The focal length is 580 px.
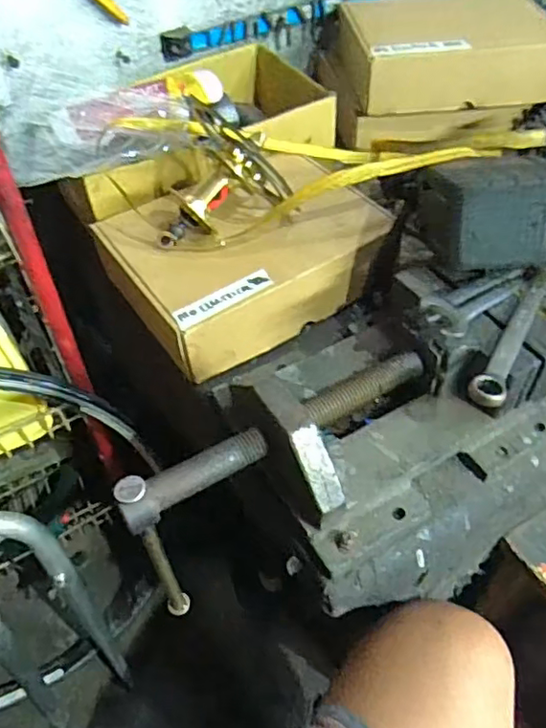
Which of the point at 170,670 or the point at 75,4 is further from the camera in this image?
the point at 170,670

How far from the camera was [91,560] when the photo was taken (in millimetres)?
1032

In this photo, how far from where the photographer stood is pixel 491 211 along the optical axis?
0.455 m

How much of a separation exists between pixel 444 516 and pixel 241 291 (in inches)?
10.60

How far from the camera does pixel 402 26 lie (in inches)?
30.99

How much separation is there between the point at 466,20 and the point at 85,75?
0.509 m

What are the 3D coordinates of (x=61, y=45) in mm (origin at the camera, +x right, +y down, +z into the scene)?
(-257, -388, 711)

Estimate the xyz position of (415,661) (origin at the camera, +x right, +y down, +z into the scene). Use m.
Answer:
(0.104, 0.218, 0.424)

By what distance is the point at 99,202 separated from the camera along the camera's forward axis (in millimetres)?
636

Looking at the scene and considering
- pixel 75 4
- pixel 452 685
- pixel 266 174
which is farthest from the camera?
pixel 75 4

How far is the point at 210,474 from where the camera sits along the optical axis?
0.430 m

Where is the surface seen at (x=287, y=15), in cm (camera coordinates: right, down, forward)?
(2.1, -49.4, 82.1)

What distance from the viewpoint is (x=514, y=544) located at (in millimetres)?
526

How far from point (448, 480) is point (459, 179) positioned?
0.251 meters

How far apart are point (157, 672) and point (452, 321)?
740 mm

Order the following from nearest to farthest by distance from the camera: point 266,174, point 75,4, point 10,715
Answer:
point 266,174
point 75,4
point 10,715

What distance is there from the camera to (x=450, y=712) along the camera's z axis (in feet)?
1.342

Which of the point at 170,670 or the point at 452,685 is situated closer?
the point at 452,685

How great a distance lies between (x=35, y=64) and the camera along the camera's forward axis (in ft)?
2.324

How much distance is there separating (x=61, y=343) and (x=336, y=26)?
61.9cm

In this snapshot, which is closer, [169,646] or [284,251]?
[284,251]

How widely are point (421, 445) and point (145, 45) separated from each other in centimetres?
63.0

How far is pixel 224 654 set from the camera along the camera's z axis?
0.932m
